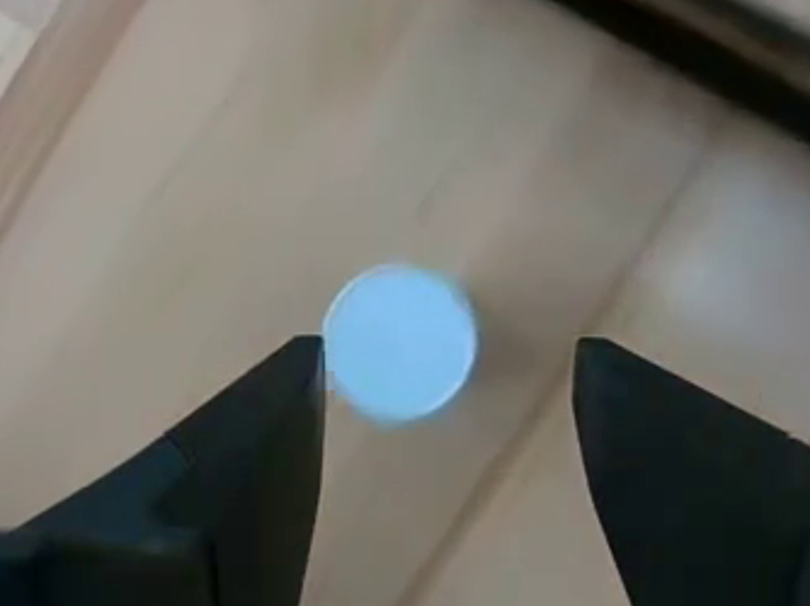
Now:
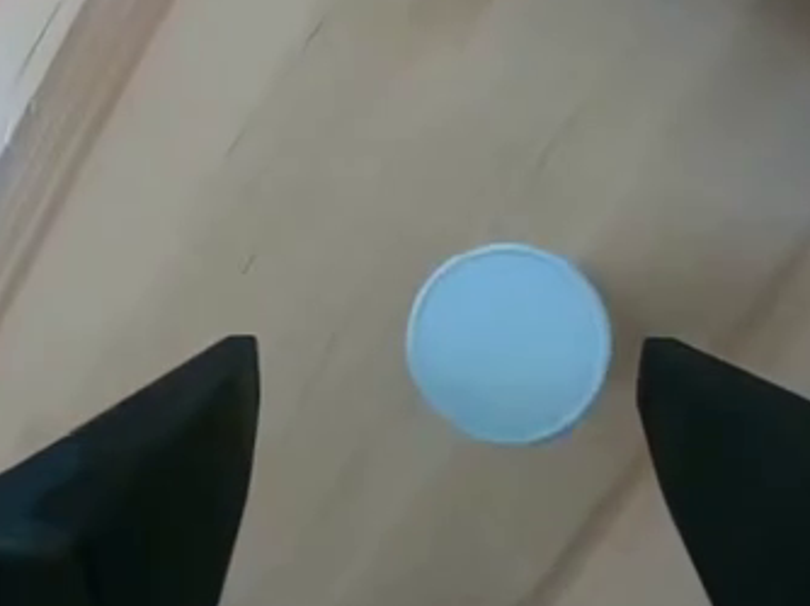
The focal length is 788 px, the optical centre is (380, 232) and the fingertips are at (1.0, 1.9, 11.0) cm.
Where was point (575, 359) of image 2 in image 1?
[450, 349]
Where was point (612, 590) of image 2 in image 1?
[494, 552]
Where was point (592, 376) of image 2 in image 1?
[463, 361]
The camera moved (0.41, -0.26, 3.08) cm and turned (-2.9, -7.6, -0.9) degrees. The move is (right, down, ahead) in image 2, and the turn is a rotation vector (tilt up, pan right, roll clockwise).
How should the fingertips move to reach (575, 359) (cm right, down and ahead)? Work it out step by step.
In image 1: (450, 349)
Lens distortion: small
With the camera's turn undone = (450, 349) rotated by (2.9, 7.6, 0.9) degrees = (555, 312)
Shift in y = 312 − 359 = -47 px
Pixels from centre = 312 − 232 = 80 px
Depth = (focal length × move down − pixels from centre × move ahead) / shift = (788 × (-0.26) − 80 × 3.08) / (-47) = (-204.88 − 246.4) / (-47) = -451.28 / (-47) = 9.6 cm
Right of the camera = (x − centre x) × depth / focal length = (575 − 380) × 9.6 / 788 = 2.4 cm
Down from the camera = (y − centre y) × depth / focal length = (359 − 232) × 9.6 / 788 = 1.5 cm
Offset = (right, down, depth) − fingertips = (2.4, 1.5, 9.6) − (1.0, 1.9, 11.0) = (1.4, -0.4, -1.4) cm
Between the fingers? yes
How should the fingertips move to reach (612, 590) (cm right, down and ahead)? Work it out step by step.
In image 1: (494, 552)
Lens distortion: small
With the camera's turn undone = (494, 552) rotated by (2.9, 7.6, 0.9) degrees = (595, 517)
Shift in y = 517 − 590 = -73 px
Pixels from centre = 517 − 232 = 285 px
Depth = (focal length × move down − pixels from centre × move ahead) / shift = (788 × (-0.26) − 285 × 3.08) / (-73) = (-204.88 − 877.8) / (-73) = -1082.68 / (-73) = 14.8 cm
Right of the camera = (x − centre x) × depth / focal length = (612 − 380) × 14.8 / 788 = 4.4 cm
Down from the camera = (y − centre y) × depth / focal length = (590 − 232) × 14.8 / 788 = 6.7 cm
Offset = (right, down, depth) − fingertips = (4.4, 6.7, 14.8) − (1.0, 1.9, 11.0) = (3.4, 4.8, 3.8) cm
Between the fingers? no
